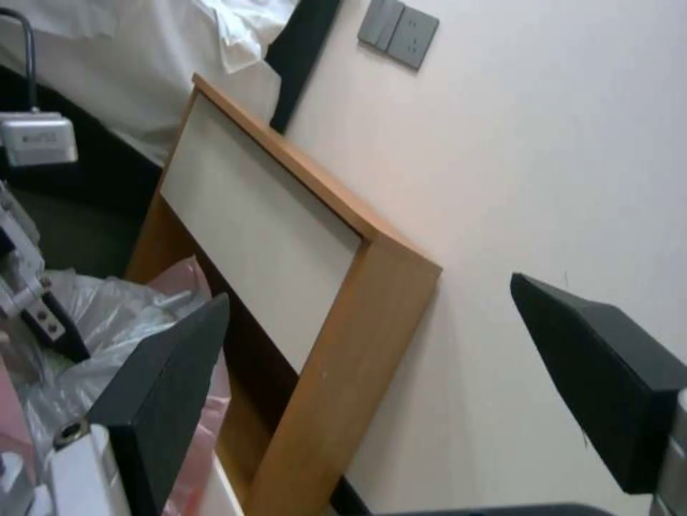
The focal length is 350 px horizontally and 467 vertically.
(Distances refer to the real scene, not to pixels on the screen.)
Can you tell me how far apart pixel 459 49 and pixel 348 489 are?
71.4 centimetres

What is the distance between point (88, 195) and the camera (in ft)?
1.991

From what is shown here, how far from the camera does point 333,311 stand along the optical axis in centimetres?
41.2

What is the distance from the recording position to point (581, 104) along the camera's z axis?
0.584 meters

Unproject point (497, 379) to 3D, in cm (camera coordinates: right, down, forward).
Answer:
(27.0, 15.9, 60.9)

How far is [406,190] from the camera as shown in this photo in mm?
722

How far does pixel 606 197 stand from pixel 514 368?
0.254 metres

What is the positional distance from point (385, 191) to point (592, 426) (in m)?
0.672

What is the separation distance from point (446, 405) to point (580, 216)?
0.334m

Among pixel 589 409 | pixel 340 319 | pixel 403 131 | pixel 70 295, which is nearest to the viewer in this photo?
pixel 589 409

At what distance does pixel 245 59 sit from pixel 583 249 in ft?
2.167

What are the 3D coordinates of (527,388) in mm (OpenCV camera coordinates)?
(310, 164, 586)

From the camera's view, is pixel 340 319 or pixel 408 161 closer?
pixel 340 319

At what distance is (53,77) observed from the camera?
1.542ft

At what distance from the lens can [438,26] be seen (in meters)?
0.720

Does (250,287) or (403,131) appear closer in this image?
(250,287)

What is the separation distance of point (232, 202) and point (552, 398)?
557mm

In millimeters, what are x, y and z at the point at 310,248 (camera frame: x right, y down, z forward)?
(-41, -10, 429)

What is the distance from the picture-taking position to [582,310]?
0.306ft

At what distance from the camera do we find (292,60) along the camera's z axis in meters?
0.825

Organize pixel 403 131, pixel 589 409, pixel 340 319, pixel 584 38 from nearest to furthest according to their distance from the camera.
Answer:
pixel 589 409 → pixel 340 319 → pixel 584 38 → pixel 403 131

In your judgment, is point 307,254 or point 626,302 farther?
point 626,302

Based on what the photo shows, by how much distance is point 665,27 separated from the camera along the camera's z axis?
53.9cm
